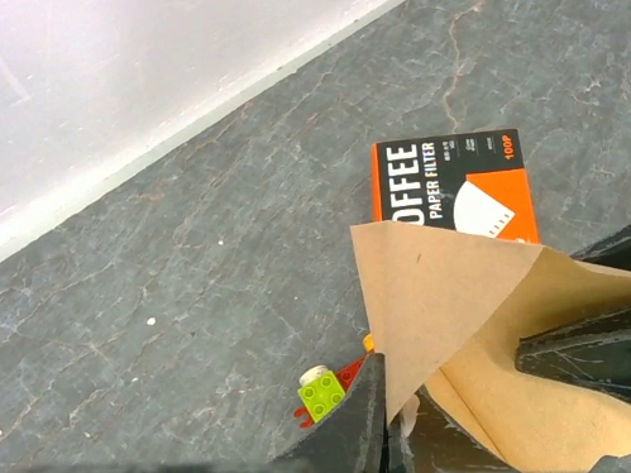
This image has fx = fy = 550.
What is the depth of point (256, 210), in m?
0.54
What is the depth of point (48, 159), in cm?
51.9
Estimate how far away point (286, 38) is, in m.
0.59
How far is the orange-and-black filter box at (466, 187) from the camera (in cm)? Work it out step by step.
True span ≈ 13.5 cm
Endpoints: (373, 192), (528, 185)
Apparent span = √((528 - 373)² + (192 - 185)²) = 155 px
Distance from the camera = focal length × true span / apparent span = 550 × 13.5 / 155 = 47.9 cm
